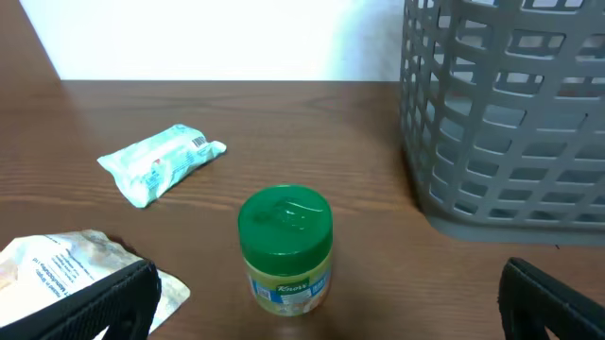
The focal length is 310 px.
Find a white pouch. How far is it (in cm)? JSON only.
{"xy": [57, 269], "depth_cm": 22.0}
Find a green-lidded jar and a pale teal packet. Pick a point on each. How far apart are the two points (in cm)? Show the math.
Green-lidded jar: pixel (285, 247), depth ≈ 19.4 cm
Pale teal packet: pixel (162, 162), depth ≈ 34.8 cm
Offset across the image ≈ 16.0 cm
Depth offset = 34.8 - 19.4 = 15.4 cm
Distance = √(offset across the image² + depth offset²) = √(16.0² + 15.4²) = 22.2 cm
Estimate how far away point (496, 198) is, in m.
0.246
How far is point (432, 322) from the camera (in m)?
0.236
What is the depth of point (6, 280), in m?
0.212
